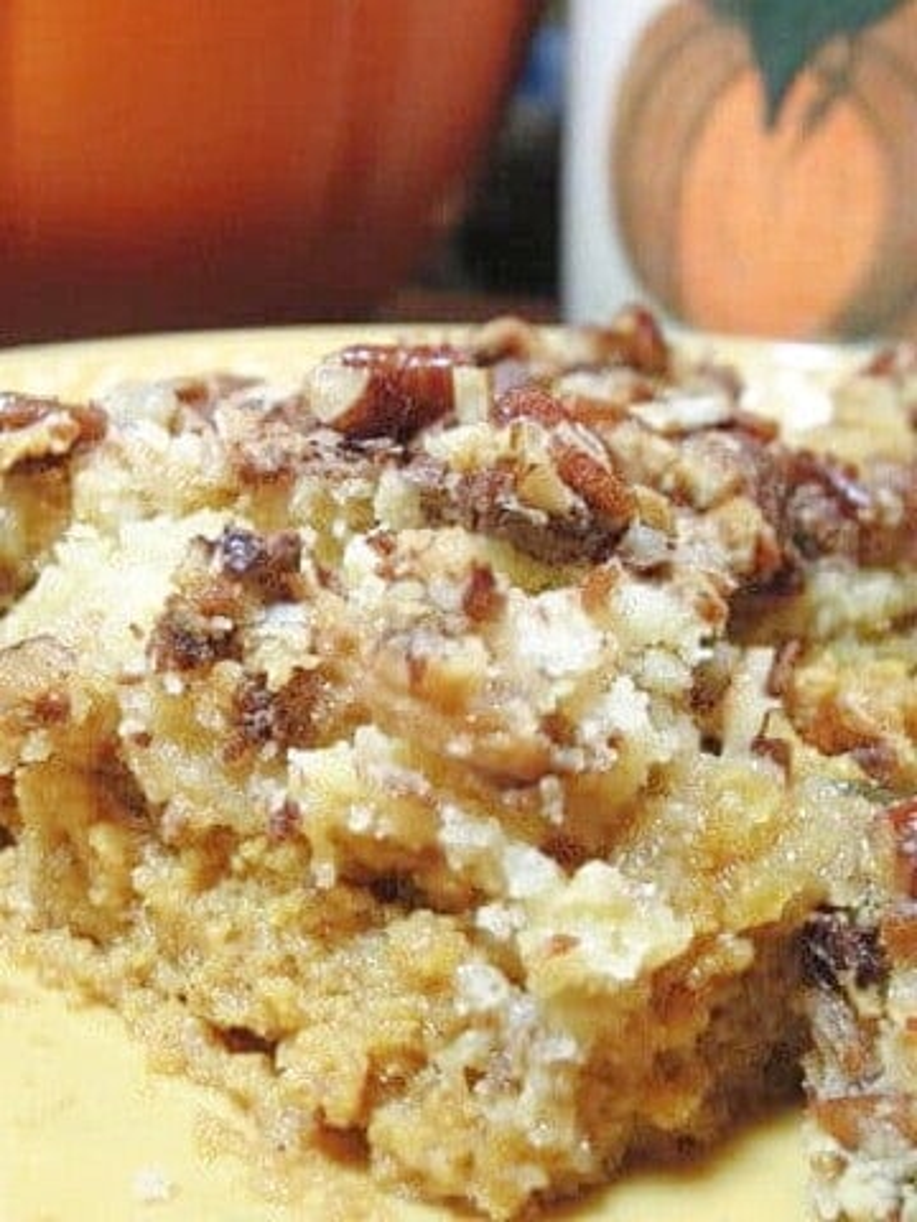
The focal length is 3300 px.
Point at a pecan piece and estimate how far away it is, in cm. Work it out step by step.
Pixel: (385, 388)
Endpoints: (309, 400), (469, 362)
Apparent span = sqrt((469 - 309)**2 + (400 - 362)**2) = 164 px
Actual span ~ 1.3 cm
Depth = focal length * actual span / apparent span = 3300 * 1.3 / 164 = 26.2 cm
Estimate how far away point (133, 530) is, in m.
0.255
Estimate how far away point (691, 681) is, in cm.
23.9
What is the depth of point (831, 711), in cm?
25.7
